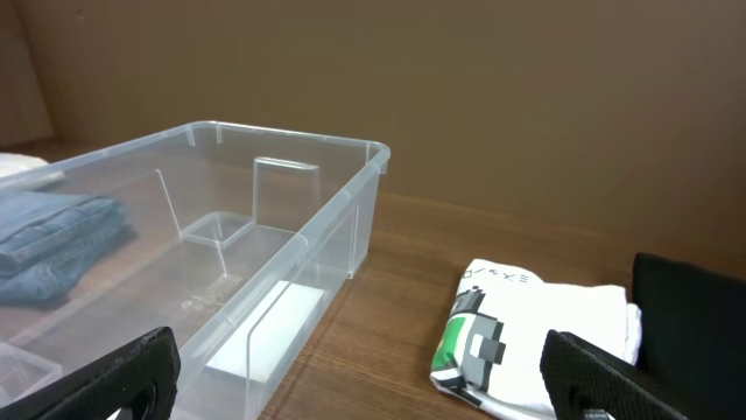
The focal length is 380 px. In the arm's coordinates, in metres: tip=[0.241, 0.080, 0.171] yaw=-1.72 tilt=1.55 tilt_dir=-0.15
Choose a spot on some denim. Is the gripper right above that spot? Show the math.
Denim: pixel (61, 229)
Spot straight below the gripper: below the image
Offset right in the image ≈ -0.292 m
Offset up in the image ≈ 0.241 m
Image right, in the arm's axes = (cos(yaw), sin(yaw)) = (cos(-1.72), sin(-1.72)) = (-0.149, -0.989)
Image up, in the arm's axes = (-sin(yaw), cos(yaw)) = (0.989, -0.149)
Move = offset right × image right + offset up × image up = -0.292 × (-0.149, -0.989) + 0.241 × (0.989, -0.149) = (0.282, 0.253) m
Goal = tip + move = (0.241, 0.080) + (0.282, 0.253) = (0.523, 0.333) m
Length of the move = √(0.282² + 0.253²) = 0.379 m
Lined up (within 0.02 m)? 0.379 ≥ 0.02, so no
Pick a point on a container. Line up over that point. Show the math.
Container: pixel (234, 252)
Spot straight below the gripper: below the image
Offset right in the image ≈ -0.158 m
Offset up in the image ≈ 0.320 m
Image right, in the arm's axes = (cos(yaw), sin(yaw)) = (cos(-1.72), sin(-1.72)) = (-0.149, -0.989)
Image up, in the arm's axes = (-sin(yaw), cos(yaw)) = (0.989, -0.149)
Move = offset right × image right + offset up × image up = -0.158 × (-0.149, -0.989) + 0.320 × (0.989, -0.149) = (0.340, 0.109) m
Goal = tip + move = (0.241, 0.080) + (0.340, 0.109) = (0.581, 0.189) m
Length of the move = √(0.340² + 0.109²) = 0.357 m
Lined up to begin with (within 0.02 m)? 0.357 ≥ 0.02, so no
